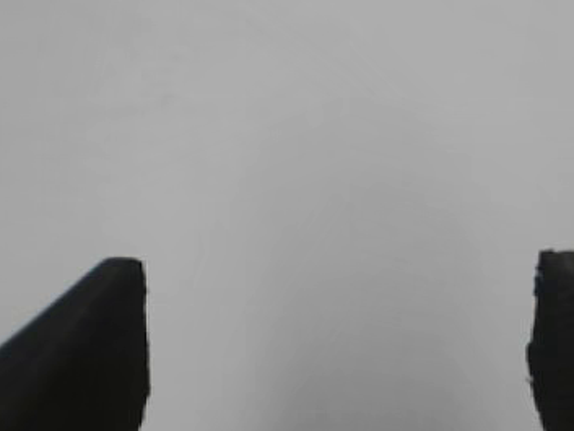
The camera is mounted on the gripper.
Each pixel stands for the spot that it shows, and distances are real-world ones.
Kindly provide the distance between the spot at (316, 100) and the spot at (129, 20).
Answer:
125mm
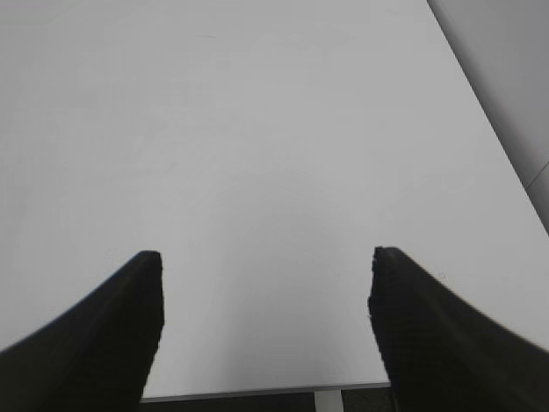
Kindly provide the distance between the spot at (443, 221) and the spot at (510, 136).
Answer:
182mm
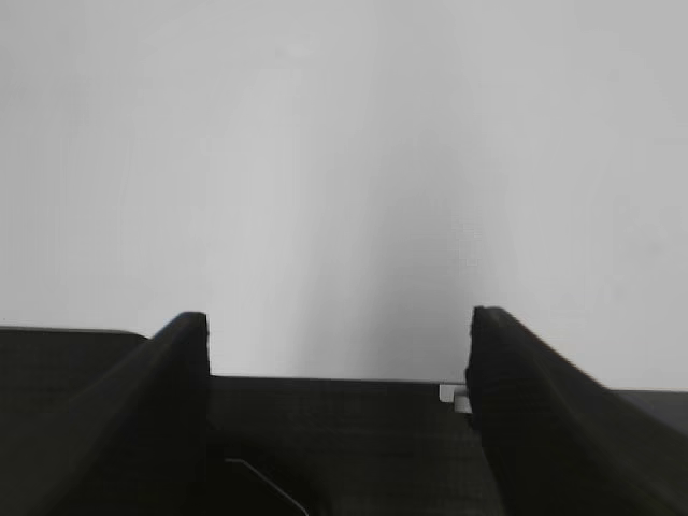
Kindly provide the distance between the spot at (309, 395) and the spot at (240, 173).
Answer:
642mm
